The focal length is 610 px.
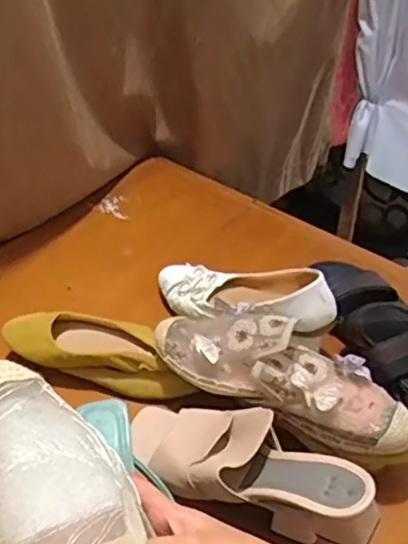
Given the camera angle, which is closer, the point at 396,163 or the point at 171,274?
the point at 171,274

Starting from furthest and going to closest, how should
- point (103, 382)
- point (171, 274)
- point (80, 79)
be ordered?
point (80, 79) > point (171, 274) > point (103, 382)

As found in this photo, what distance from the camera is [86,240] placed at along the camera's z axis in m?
1.00

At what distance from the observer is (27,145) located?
2.866 ft

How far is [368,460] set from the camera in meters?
0.63

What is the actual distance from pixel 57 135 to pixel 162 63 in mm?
238

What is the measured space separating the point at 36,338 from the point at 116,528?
0.45m

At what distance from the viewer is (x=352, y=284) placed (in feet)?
2.85

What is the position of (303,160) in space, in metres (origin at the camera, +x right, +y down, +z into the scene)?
(0.197, -0.218, 1.281)

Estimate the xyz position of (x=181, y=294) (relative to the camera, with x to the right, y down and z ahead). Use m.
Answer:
(-0.031, 0.032, 0.835)

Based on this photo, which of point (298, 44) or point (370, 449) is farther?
point (298, 44)

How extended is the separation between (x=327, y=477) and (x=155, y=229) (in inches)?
23.58

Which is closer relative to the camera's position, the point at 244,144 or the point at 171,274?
the point at 171,274

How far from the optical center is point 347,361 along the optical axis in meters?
0.64

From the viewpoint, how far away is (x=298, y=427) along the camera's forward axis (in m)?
0.66

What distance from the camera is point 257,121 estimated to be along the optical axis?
1135 millimetres

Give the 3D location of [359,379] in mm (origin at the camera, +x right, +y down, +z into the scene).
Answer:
(162, 113, 641)

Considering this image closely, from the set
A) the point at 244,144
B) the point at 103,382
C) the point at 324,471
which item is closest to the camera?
the point at 324,471

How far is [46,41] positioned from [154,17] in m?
0.24

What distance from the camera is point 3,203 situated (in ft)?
2.97

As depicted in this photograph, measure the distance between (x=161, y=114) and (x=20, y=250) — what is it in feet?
1.13

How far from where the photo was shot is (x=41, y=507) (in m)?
0.31

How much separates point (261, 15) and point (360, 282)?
1.439 ft
